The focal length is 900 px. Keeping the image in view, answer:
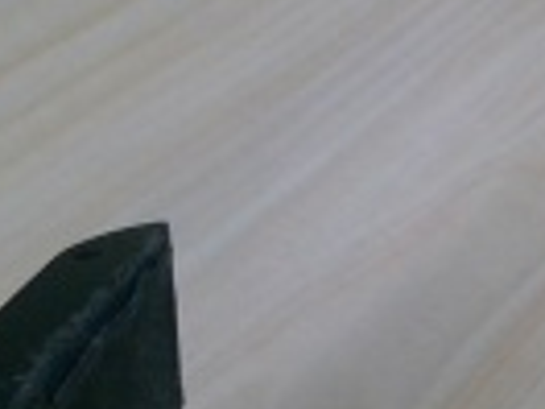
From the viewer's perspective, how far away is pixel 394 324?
0.726 ft

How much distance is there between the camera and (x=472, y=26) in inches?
10.37

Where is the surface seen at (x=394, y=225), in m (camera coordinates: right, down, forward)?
(0.032, 0.005, 0.234)

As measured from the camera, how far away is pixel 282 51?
25.9 cm

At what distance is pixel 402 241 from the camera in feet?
0.760

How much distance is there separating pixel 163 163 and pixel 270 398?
6.9 centimetres

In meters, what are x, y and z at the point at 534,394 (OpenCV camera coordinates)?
(0.064, 0.047, 0.212)

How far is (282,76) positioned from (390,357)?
86 mm

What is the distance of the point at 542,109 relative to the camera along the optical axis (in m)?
0.250

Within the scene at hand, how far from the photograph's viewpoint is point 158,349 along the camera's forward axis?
0.306 ft

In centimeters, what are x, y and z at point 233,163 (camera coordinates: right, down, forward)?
(-0.9, -1.1, 24.3)

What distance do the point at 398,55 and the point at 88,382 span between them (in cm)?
19.6

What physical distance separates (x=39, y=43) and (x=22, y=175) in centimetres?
4.1

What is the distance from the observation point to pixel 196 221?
0.235 m

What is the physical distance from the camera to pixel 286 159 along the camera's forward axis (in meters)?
0.243

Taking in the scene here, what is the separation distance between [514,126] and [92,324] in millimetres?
189

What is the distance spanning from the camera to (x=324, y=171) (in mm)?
241
